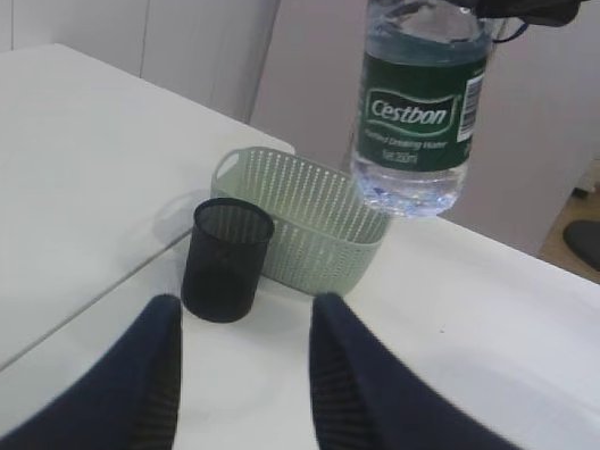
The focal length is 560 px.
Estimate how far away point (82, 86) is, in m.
1.021
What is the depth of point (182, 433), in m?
0.462
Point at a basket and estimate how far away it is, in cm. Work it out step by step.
Pixel: (306, 256)
Edges: (211, 185), (373, 254)
Size in the image = sqrt((373 - 211)^2 + (254 - 185)^2) = 176 px
Physical size: about 19.3 cm
Distance = focal length * physical size / size in the image = 560 * 19.3 / 176 = 61.4 cm
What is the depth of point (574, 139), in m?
1.674
